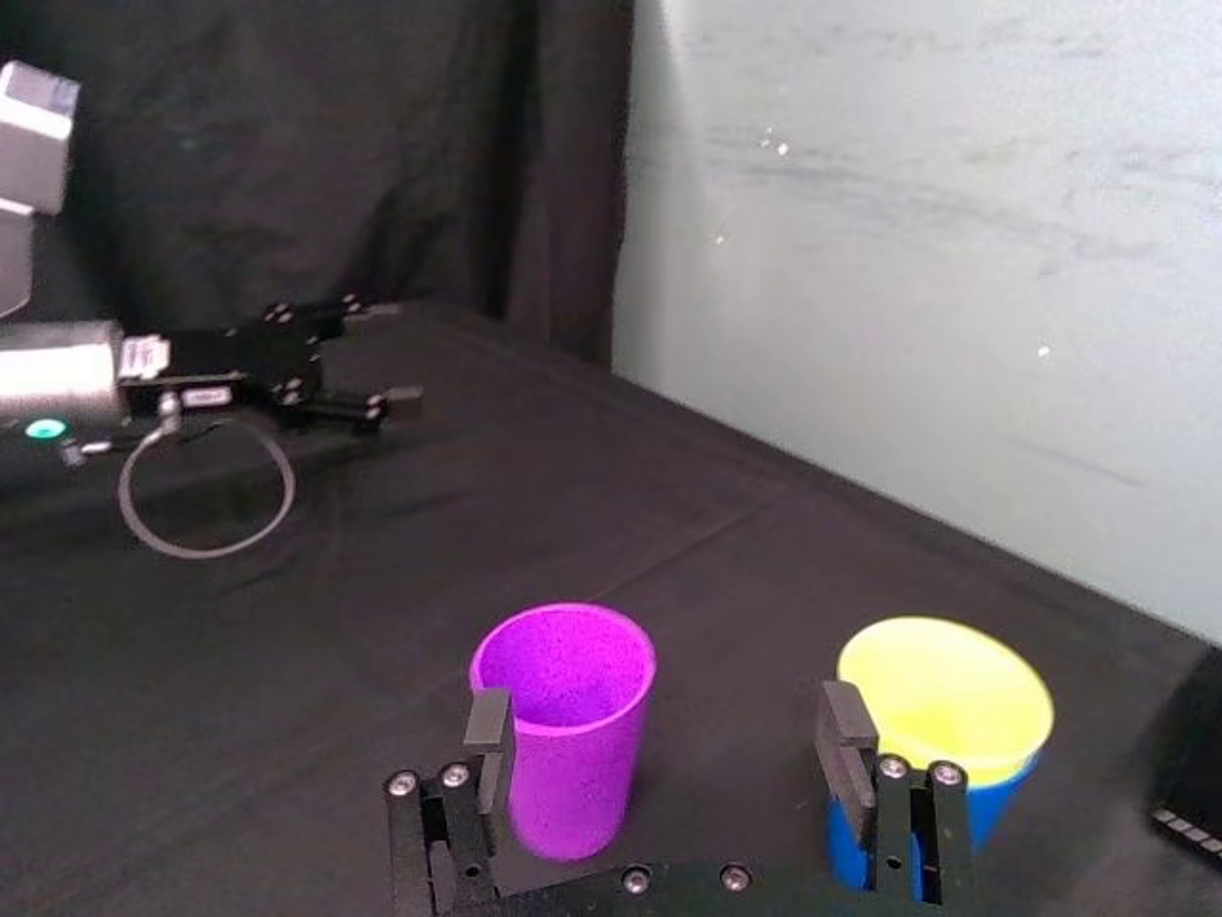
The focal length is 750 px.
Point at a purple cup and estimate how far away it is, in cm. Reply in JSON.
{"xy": [575, 663], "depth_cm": 30.1}
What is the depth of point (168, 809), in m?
0.30
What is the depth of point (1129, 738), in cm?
33.9
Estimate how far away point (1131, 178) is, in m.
0.57
